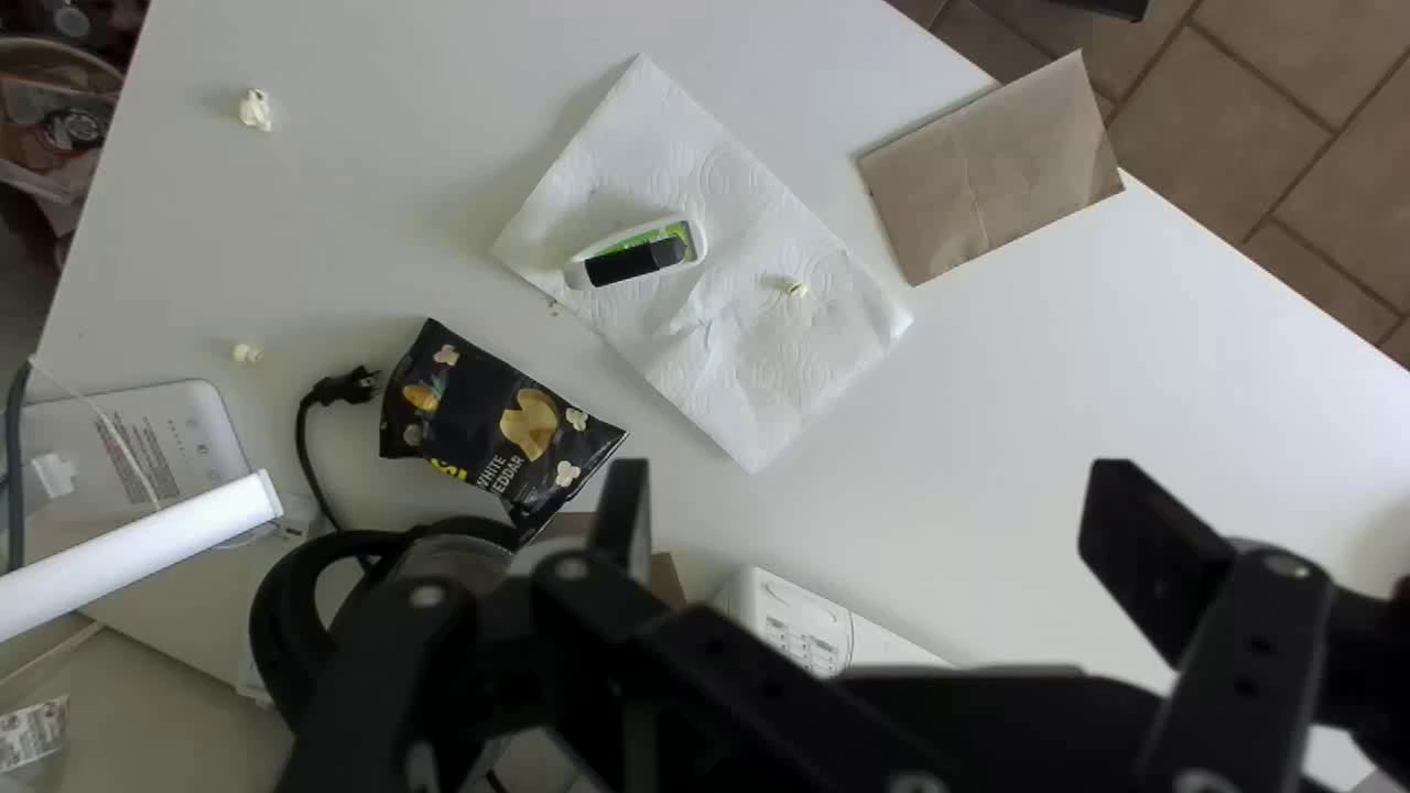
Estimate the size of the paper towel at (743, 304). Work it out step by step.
Physical size ~ 28.0 cm
Opposite edges: (562, 150), (844, 390)
Size in pixels = sqrt((844 - 562)**2 + (390 - 150)**2) = 370 px
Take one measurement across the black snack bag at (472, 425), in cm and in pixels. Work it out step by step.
Physical size ~ 16.7 cm
Opposite edges: (389, 375), (581, 490)
Size in pixels = sqrt((581 - 389)**2 + (490 - 375)**2) = 224 px
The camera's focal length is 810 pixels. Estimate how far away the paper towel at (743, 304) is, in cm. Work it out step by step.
Depth = focal length * physical size / size in pixels = 810 * 28.0 / 370 = 61.3 cm
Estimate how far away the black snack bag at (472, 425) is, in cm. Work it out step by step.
Depth = focal length * physical size / size in pixels = 810 * 16.7 / 224 = 60.4 cm
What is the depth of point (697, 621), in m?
0.096
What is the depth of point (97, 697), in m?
0.711
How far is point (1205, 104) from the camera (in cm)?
128.0
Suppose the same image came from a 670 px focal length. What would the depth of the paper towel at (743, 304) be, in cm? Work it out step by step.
Depth = focal length * physical size / size in pixels = 670 * 28.0 / 370 = 50.7 cm
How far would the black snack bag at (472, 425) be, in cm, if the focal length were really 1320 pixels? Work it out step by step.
Depth = focal length * physical size / size in pixels = 1320 * 16.7 / 224 = 98.4 cm
